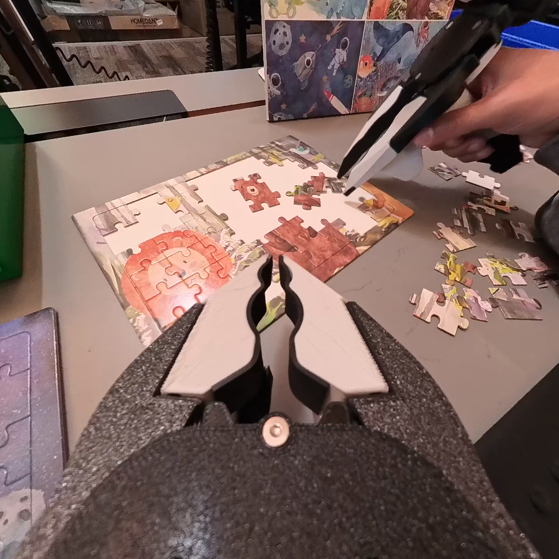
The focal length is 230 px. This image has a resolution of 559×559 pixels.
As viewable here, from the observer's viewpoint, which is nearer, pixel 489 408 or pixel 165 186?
pixel 489 408

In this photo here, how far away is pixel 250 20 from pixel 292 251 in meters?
2.318

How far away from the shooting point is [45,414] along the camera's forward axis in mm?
142

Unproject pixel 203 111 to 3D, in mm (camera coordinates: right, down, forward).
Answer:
(-126, -279, 389)

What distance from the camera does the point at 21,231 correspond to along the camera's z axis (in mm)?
222

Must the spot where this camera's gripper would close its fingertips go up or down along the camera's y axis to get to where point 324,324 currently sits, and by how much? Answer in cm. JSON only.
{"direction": "down", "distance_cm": 3.1}

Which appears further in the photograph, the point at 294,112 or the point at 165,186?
the point at 294,112

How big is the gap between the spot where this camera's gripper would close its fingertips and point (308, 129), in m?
0.316

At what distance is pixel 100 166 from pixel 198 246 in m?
0.183

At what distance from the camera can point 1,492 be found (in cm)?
12.2

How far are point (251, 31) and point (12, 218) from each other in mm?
3903

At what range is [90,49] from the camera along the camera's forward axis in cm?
243.4

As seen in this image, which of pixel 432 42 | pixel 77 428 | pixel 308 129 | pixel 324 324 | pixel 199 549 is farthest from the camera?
pixel 308 129

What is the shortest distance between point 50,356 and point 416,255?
315mm

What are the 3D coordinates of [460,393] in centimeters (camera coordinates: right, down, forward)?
(12.9, 8.1, 16.7)

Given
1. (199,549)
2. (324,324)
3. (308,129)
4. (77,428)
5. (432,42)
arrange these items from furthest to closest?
(308,129)
(432,42)
(77,428)
(324,324)
(199,549)

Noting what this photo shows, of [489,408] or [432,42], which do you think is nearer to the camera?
[489,408]

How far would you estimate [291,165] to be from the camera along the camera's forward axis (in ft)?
1.027

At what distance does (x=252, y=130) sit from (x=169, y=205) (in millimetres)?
197

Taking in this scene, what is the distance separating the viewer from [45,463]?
5.10 inches

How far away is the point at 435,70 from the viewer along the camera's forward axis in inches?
7.68

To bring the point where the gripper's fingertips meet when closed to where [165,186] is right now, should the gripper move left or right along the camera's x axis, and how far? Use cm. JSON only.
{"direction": "left", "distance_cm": 13.2}

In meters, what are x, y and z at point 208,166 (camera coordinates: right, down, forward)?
(-0.091, -0.145, 0.300)

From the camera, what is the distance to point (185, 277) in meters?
0.207

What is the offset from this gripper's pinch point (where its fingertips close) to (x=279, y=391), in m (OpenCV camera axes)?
(0.000, 0.091, 0.009)

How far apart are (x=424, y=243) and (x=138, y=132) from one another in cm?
40.3

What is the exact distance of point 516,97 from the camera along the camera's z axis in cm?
18.7
